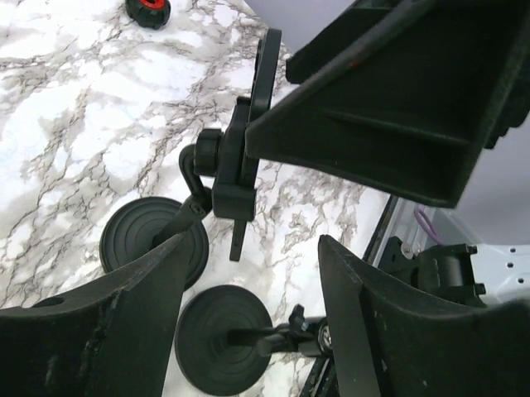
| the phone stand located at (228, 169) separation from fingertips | 4.2 centimetres |
